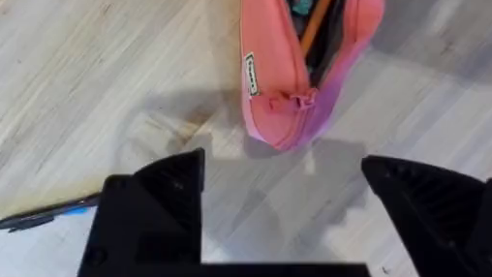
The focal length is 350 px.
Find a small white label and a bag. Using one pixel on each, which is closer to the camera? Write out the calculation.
Small white label: pixel (249, 60), depth ≈ 29.1 cm
Bag: pixel (292, 83), depth ≈ 24.9 cm
Comparison: 24.9 < 29.1
Closer to the camera: bag
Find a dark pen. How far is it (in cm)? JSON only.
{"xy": [36, 217], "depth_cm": 34.9}
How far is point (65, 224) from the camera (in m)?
0.352
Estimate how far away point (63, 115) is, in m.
0.351
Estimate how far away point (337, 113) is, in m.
0.335
